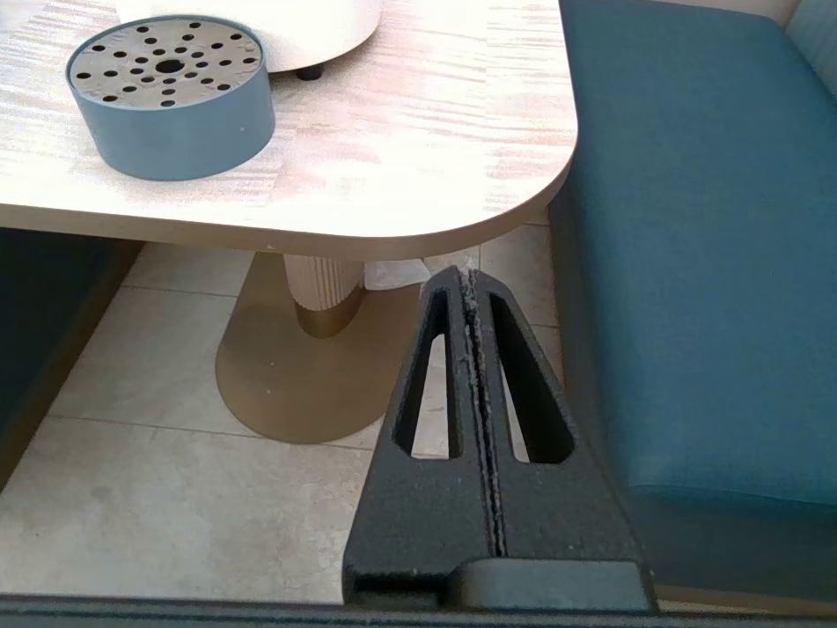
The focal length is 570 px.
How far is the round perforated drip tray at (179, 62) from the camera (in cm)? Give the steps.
Actual size ≈ 11.9 cm
Edge pixels: (70, 67), (261, 59)
Apparent size = √((261 - 70)² + (67 - 59)²) = 191 px
Distance = focal length × actual size / apparent size = 570 × 11.9 / 191 = 35.5 cm
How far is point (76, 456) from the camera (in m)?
0.98
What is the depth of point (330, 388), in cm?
111.0
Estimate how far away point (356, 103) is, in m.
0.42
